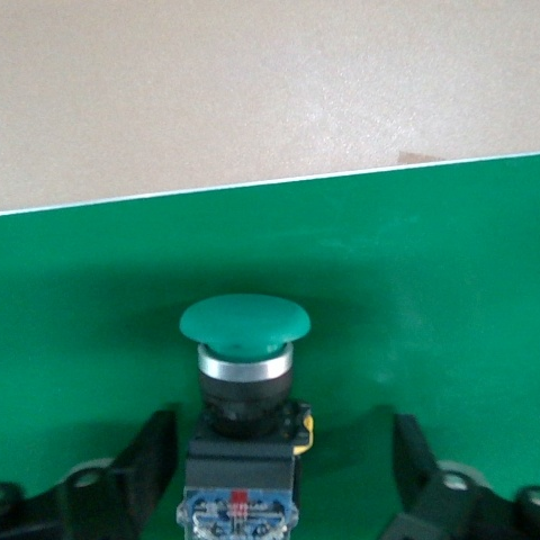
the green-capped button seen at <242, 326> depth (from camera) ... 13.5 centimetres
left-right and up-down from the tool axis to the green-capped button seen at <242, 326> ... left: 1.2 centimetres, then up: 4.6 centimetres
